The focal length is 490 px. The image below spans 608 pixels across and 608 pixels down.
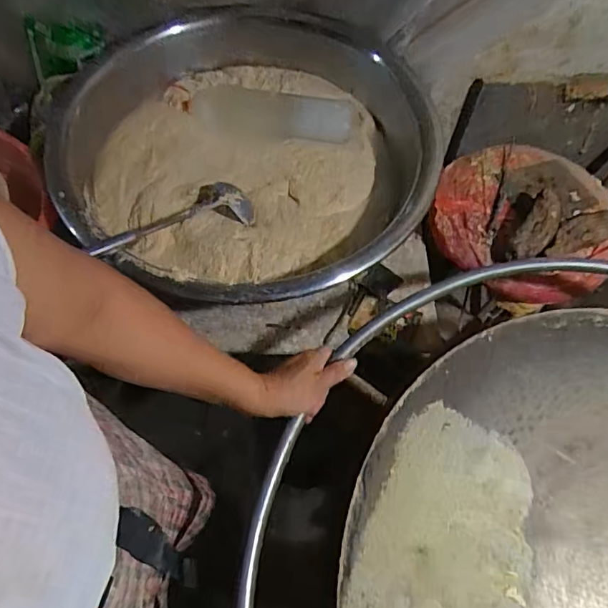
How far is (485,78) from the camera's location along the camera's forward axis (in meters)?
1.010

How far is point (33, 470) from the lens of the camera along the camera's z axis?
23.8 cm

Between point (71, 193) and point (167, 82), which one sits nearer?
point (71, 193)

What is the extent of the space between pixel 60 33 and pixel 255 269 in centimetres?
66.6

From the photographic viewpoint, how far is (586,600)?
1.520 ft

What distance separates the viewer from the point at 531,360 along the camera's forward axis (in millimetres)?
575

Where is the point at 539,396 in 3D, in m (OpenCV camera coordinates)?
(0.263, 0.103, 0.555)

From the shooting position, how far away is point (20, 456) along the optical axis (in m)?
0.235

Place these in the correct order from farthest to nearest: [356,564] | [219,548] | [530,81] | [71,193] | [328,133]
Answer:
[219,548], [530,81], [328,133], [71,193], [356,564]

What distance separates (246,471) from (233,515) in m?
0.117

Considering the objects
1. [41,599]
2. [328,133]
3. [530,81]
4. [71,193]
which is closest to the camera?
[41,599]

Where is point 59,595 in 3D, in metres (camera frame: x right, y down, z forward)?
(-0.121, 0.144, 0.242)

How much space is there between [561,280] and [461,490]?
0.455 meters

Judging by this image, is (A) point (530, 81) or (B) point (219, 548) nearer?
(A) point (530, 81)

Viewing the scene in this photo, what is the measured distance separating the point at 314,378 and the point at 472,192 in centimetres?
53.1

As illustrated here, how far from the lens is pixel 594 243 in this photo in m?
0.802

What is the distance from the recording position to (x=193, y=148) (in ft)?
2.980

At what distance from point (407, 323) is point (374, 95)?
1.458 feet

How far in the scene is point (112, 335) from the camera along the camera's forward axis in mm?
427

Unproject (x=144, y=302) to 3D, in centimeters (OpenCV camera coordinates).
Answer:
(-14.4, -0.1, 44.3)

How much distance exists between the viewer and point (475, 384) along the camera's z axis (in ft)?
1.828

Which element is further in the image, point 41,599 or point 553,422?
point 553,422

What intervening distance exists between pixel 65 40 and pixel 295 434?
36.00 inches
